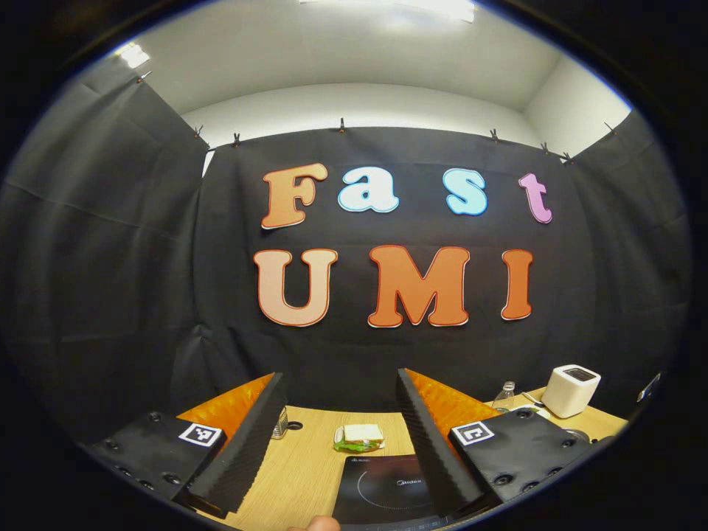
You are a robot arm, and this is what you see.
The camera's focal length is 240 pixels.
From where the picture was taken, the spot at (161, 344) is about 20 in away.
Seen from the camera, of the spot at (495, 327) and the spot at (484, 145) the further one is the spot at (484, 145).
The spot at (412, 304) is at a depth of 29 in.
The camera's distance to the spot at (164, 157) comes out to 23 in.
The camera depth at the spot at (498, 348) is 26 in.
Looking through the camera, the spot at (205, 271) is about 30 in away.
Going straight from the spot at (412, 304) to the spot at (161, 344) covers 32 in.
